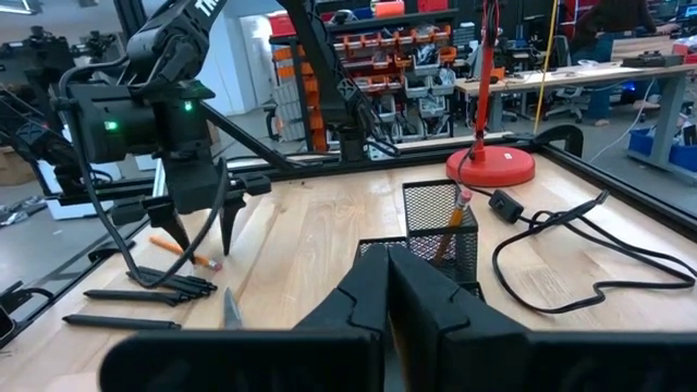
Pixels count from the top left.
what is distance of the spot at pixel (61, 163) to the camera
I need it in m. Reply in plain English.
It's roughly 0.68 m from the lens.
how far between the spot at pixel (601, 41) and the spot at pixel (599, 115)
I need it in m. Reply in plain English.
It's about 0.79 m.
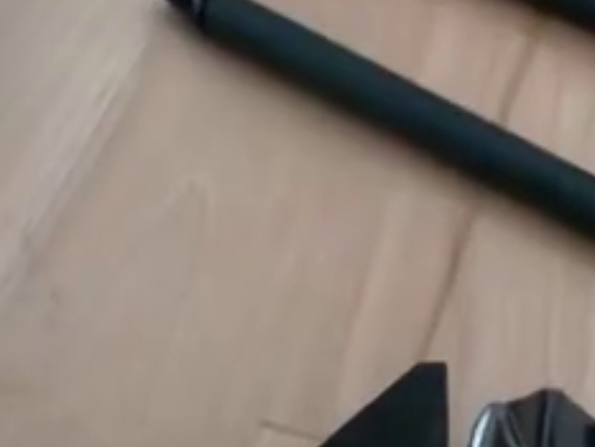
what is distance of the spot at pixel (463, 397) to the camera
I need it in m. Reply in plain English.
It's roughly 0.13 m from the lens.
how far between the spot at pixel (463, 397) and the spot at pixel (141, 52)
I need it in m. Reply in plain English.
It's about 0.09 m.
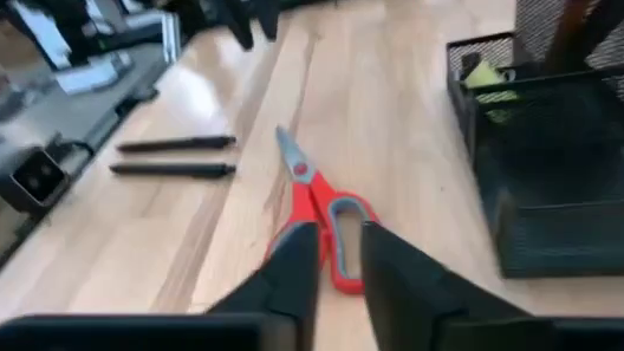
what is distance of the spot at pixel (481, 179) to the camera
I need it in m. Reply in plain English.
It's roughly 0.25 m from the lens.
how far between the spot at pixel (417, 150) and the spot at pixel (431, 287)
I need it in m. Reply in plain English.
It's about 0.24 m.
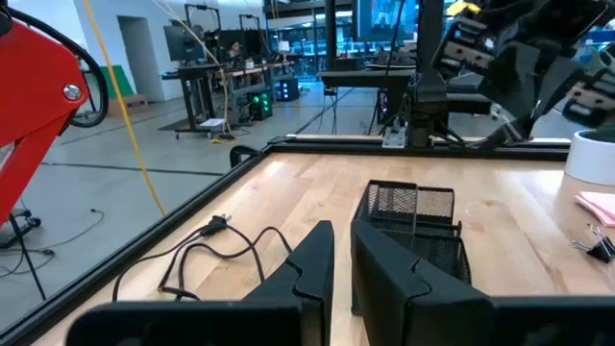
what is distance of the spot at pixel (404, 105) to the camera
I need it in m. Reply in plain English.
It's roughly 0.71 m from the lens.
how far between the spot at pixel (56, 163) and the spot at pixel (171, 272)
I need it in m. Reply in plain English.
It's about 4.13 m.
